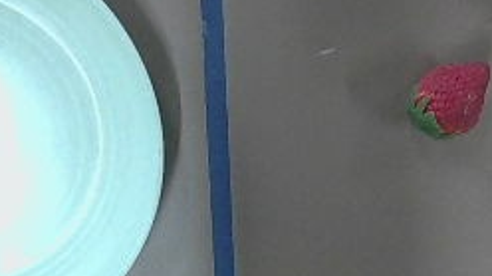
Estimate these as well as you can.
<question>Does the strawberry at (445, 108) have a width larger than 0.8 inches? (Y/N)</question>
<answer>Y.</answer>
